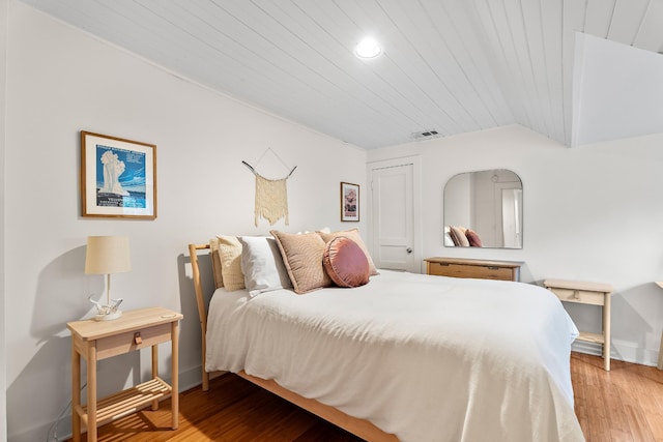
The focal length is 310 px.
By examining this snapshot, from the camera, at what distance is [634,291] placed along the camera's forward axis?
111 inches

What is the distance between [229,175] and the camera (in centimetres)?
268

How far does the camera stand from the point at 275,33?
1807 mm

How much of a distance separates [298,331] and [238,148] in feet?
5.71

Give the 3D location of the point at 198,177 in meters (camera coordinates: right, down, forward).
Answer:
(-1.05, -0.34, 2.46)

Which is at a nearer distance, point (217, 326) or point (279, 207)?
point (217, 326)

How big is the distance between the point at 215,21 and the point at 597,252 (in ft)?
12.0

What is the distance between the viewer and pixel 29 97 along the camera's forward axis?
5.53 ft

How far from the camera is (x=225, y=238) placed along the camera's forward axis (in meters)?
2.34

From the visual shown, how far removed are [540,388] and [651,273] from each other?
8.84 feet

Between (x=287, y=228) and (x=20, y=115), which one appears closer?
(x=20, y=115)

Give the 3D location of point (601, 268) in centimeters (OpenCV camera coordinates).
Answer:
(255, 45, 295)

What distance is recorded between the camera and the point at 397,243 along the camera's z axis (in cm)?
423

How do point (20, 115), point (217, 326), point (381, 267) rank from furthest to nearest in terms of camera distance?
point (381, 267)
point (217, 326)
point (20, 115)

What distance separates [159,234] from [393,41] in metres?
2.00

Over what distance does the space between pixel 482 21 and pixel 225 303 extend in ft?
7.45

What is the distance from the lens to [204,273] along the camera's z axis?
8.18 ft

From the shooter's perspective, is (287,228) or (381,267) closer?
(287,228)

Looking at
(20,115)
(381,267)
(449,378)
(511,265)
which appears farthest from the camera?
(381,267)

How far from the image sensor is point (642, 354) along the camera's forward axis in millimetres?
2787

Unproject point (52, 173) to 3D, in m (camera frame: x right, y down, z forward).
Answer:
(-1.57, -0.27, 1.76)

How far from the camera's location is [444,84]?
96.0 inches

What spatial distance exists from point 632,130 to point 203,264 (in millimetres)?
3759
